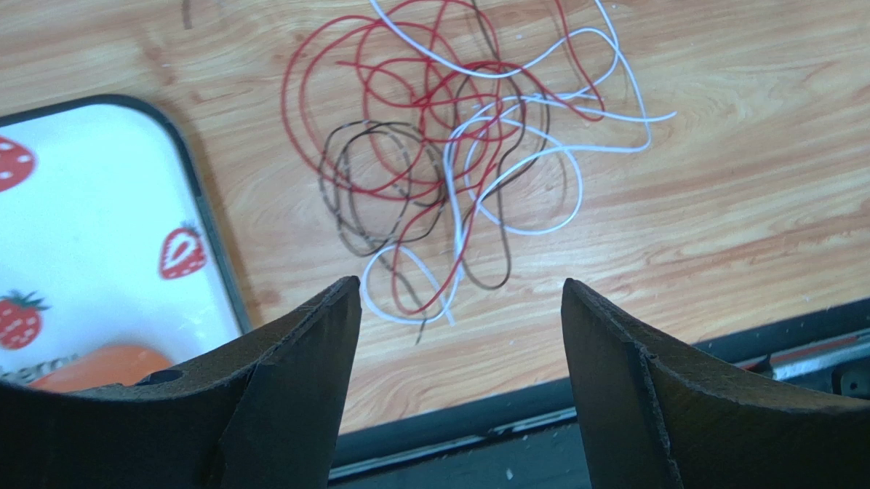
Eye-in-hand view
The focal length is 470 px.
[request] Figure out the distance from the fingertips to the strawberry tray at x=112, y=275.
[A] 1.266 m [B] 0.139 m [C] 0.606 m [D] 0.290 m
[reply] D
